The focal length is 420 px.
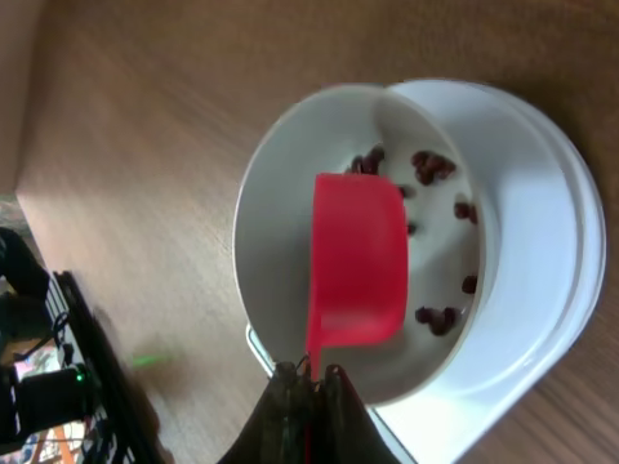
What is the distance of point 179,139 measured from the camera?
404 mm

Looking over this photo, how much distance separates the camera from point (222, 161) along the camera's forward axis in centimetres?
35.5

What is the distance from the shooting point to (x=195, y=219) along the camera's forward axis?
1.260 feet

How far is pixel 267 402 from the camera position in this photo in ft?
0.238

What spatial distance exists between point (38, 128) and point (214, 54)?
0.546m

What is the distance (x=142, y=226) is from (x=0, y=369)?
0.205 m

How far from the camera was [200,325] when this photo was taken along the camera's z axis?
0.379 meters

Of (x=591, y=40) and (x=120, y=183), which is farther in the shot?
(x=120, y=183)

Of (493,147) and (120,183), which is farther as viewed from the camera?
(120,183)

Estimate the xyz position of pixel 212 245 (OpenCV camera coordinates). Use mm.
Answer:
(-84, 12, 366)

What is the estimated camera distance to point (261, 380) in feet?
1.050

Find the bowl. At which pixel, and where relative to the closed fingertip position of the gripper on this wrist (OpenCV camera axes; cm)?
(263,221), offset (-2.3, -4.0, 10.6)

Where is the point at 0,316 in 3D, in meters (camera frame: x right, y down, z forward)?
(-0.968, 0.265, 1.319)

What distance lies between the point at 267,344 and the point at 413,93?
0.425 feet

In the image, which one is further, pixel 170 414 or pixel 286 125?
pixel 170 414

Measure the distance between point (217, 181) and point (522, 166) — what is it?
0.260 meters

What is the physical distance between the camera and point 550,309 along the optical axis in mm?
149

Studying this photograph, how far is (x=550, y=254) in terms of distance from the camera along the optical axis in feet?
0.487

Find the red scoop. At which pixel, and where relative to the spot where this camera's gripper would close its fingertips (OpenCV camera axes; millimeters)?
(357,279), offset (11, -23, 14)
